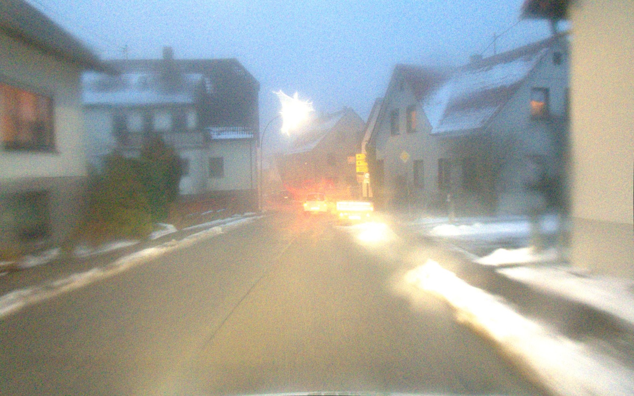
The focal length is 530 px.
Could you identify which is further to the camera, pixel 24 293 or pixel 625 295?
pixel 24 293

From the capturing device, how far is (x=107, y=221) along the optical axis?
48.6ft

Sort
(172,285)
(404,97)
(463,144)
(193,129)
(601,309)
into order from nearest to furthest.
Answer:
(601,309)
(172,285)
(463,144)
(404,97)
(193,129)

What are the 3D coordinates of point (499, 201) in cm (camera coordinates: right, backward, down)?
(800, -2409, 31)

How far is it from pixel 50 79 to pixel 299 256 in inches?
300

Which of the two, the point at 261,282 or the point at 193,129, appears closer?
the point at 261,282

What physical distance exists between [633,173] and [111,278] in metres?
8.59

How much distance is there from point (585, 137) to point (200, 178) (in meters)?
26.0

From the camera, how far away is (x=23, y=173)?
12.1 m

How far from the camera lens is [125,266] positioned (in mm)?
10424

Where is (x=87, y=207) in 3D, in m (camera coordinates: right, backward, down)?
(-6.69, -15.19, 0.35)

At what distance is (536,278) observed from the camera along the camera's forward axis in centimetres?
878

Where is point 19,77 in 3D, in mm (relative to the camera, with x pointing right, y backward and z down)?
(-6870, -12121, -2553)

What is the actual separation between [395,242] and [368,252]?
3.18 metres

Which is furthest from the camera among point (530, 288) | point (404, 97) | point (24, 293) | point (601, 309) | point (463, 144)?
point (404, 97)

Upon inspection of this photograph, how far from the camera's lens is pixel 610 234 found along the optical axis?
337 inches

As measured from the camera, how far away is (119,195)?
48.4ft

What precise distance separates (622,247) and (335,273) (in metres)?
4.84

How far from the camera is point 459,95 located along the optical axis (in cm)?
2870

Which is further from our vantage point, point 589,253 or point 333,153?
point 333,153

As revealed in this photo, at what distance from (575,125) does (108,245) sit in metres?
11.1

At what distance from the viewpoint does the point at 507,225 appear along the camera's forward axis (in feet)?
58.9

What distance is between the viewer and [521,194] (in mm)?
24540
